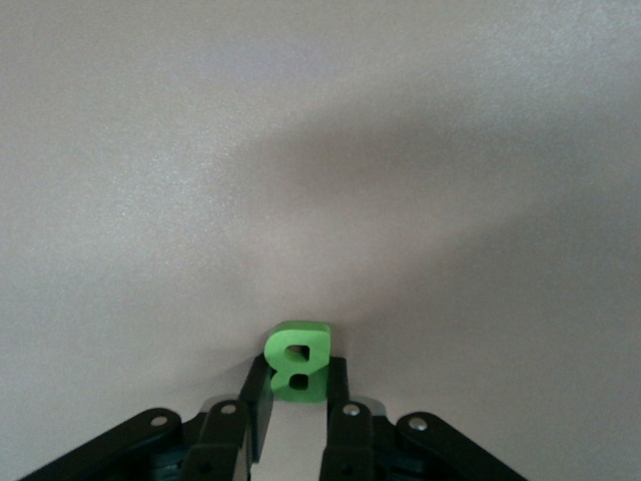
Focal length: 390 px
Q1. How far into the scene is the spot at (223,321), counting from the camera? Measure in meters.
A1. Approximately 0.155 m.

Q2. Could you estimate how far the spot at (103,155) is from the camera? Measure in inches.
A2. Approximately 5.7 in.

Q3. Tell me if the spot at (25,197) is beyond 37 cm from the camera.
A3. Nope.

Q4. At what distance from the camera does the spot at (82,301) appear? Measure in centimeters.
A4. Approximately 15.6 cm.

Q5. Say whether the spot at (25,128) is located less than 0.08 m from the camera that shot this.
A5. Nope.

